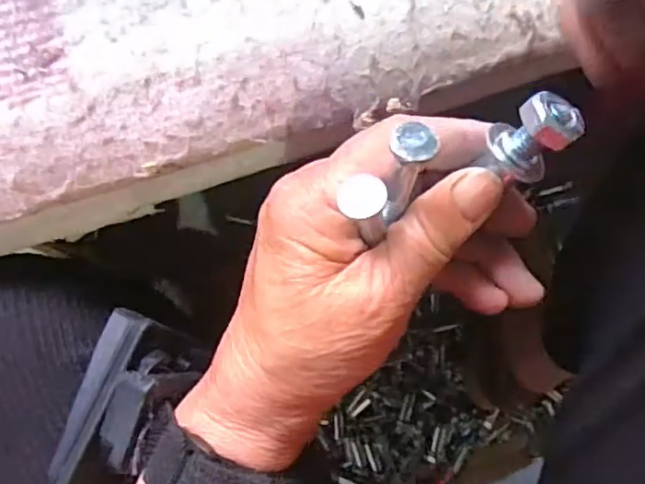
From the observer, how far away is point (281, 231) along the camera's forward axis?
0.602 feet

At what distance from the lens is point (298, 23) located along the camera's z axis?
0.772 ft

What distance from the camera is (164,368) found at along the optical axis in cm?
22.7

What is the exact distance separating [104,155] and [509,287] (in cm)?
15.9

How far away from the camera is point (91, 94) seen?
228 millimetres

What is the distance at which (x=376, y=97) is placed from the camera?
0.784ft

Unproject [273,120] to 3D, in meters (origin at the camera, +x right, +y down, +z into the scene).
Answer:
(-0.020, -0.049, 0.236)

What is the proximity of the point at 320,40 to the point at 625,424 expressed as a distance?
26.6 centimetres

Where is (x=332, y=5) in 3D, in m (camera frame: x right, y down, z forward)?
(0.003, -0.095, 0.237)

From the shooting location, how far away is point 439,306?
653 mm

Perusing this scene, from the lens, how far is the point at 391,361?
0.65 m

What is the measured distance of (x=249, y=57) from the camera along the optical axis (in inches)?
9.14

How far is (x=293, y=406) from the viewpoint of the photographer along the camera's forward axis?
0.641 feet

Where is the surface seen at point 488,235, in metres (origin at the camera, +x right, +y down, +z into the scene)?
(0.058, -0.003, 0.214)
